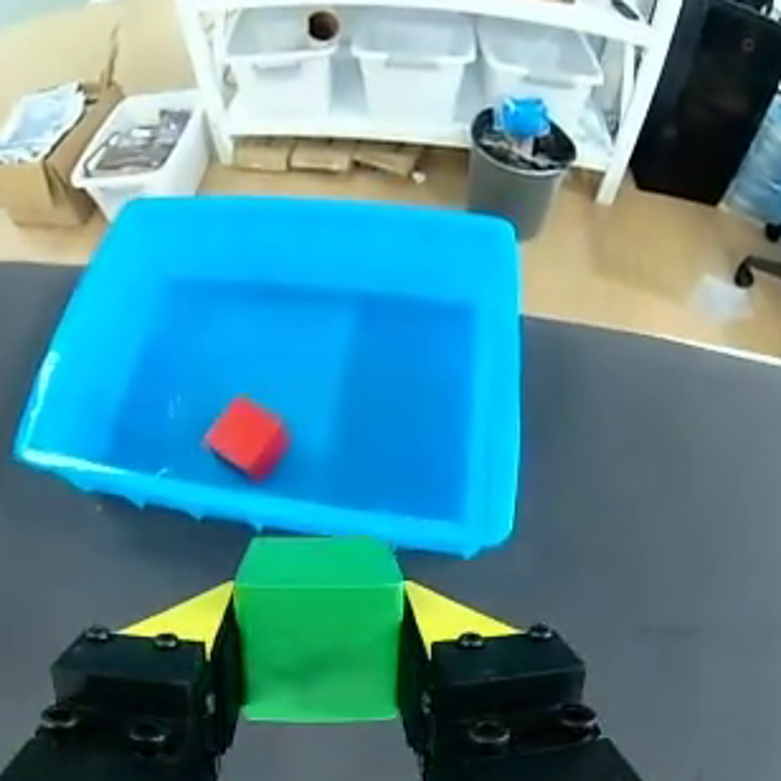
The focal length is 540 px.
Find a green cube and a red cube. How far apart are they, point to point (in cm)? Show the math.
Green cube: at (318, 604), depth ≈ 9.8 cm
Red cube: at (247, 437), depth ≈ 25.7 cm
Offset in the image plane ≈ 4.6 cm
Depth offset = 25.7 − 9.8 = 15.9 cm
Straight-line distance = √(offset in the image plane² + depth offset²) = √(4.6² + 15.9²) = 16.6 cm
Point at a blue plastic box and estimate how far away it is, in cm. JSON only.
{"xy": [363, 318], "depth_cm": 31.6}
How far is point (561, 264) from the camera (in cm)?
121.8
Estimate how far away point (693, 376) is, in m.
0.290
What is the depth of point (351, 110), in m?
1.277
